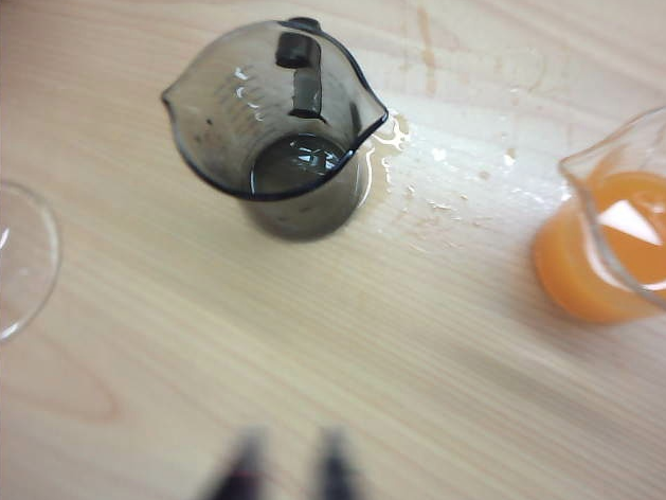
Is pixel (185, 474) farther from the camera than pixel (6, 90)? no
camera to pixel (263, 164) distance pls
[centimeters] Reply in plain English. That's 20.4 cm.
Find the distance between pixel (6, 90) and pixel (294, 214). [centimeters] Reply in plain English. Around 15.4 cm.
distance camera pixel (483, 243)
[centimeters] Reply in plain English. Roughly 18.9 cm.
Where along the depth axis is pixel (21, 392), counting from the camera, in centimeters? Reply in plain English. I'd say 19.1 cm.
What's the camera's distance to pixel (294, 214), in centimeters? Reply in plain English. 18.3 cm or so.
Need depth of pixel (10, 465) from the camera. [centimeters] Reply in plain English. 18.5 cm from the camera.
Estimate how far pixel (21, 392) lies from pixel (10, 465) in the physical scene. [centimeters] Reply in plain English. I'd say 2.7 cm.
